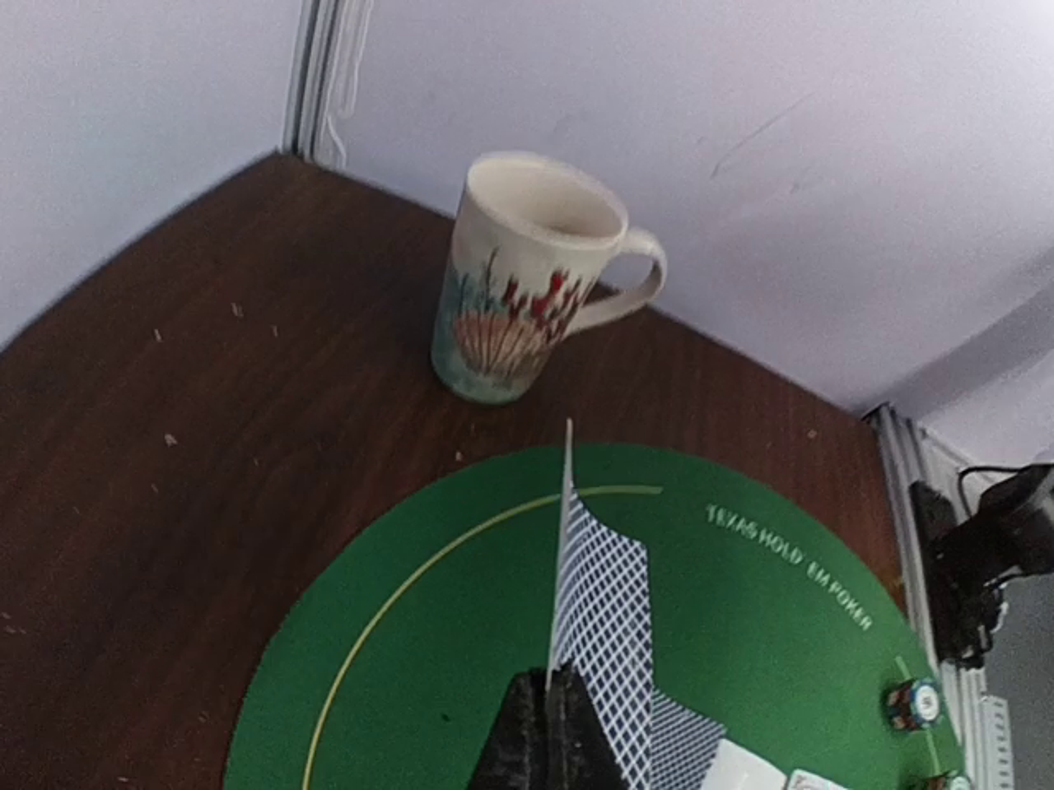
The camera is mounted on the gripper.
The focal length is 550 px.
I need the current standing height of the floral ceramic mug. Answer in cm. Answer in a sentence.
It's 13.7 centimetres tall.
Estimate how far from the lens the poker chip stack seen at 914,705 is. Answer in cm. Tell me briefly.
Roughly 28.5 centimetres from the viewpoint.
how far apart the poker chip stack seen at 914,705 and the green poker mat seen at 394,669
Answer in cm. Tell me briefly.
Estimated: 33.8 centimetres.
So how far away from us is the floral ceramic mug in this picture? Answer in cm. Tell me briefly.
Close to 25.7 centimetres.
